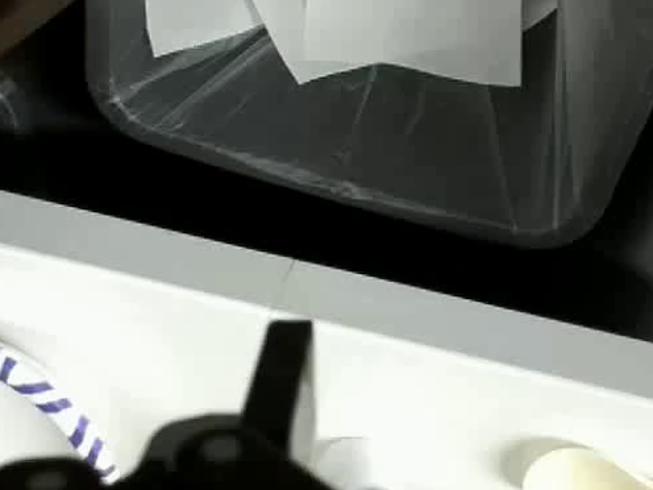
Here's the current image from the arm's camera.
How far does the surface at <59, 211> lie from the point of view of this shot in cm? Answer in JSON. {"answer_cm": 42.0}
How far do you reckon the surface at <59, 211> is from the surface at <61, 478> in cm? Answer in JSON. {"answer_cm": 32.4}
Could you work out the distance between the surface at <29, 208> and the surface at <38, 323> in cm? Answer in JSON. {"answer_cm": 4.9}
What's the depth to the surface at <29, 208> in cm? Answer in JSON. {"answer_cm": 42.0}
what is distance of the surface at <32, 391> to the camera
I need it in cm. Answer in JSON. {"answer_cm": 39.3}
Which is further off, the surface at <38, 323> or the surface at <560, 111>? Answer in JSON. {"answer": "surface at <560, 111>"}
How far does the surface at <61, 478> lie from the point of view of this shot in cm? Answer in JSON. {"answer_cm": 10.9}
